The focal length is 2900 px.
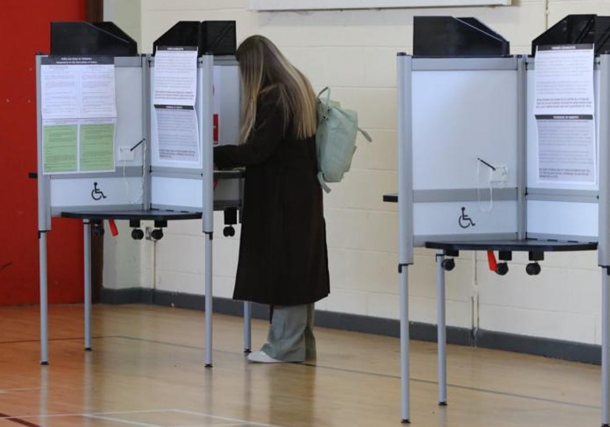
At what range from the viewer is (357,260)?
15.3 meters

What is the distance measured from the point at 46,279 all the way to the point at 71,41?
3.55ft

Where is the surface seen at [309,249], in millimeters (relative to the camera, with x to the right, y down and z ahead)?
(19, 159, 12875)

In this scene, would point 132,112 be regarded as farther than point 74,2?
No

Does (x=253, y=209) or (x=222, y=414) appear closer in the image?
(x=222, y=414)

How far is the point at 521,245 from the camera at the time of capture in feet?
33.8

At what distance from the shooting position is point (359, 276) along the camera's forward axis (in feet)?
50.3

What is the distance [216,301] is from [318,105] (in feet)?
13.4

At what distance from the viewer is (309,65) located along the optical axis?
15580mm

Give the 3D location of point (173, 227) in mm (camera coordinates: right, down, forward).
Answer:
(-782, 85, 17296)

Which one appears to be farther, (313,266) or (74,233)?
(74,233)

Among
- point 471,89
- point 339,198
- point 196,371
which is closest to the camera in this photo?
point 471,89

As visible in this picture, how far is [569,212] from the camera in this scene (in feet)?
34.8

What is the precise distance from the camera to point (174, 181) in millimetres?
13148

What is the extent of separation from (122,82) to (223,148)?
768mm

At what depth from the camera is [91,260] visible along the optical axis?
16.9 m

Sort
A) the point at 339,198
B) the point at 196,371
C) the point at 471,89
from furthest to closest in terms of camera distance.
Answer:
the point at 339,198
the point at 196,371
the point at 471,89

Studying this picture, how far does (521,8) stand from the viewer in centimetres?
1367

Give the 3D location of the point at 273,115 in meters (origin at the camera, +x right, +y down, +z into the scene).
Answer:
(-0.14, -0.42, 12.55)

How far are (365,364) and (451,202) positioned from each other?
2.76 meters

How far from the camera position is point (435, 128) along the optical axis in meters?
10.5

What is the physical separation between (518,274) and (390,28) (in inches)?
62.9

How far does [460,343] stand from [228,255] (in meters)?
2.59
